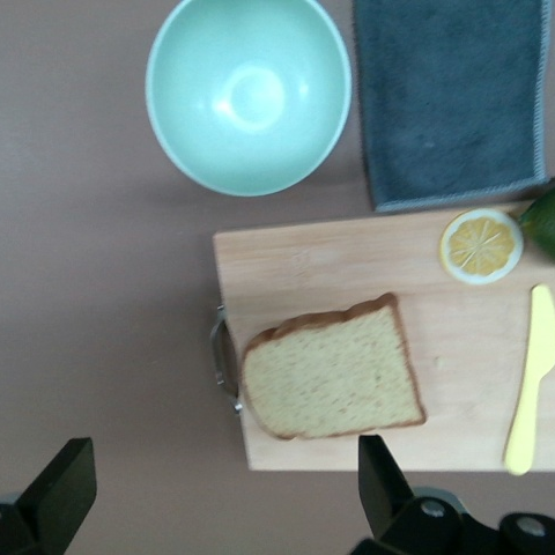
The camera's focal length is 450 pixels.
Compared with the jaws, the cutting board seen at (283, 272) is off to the right.
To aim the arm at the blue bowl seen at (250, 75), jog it 0.7 cm to the right and 18.8 cm up.
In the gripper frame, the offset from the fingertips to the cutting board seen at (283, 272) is 3.5 cm to the right, 4.1 cm up and 21.0 cm forward.
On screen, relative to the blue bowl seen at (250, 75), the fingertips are lower.
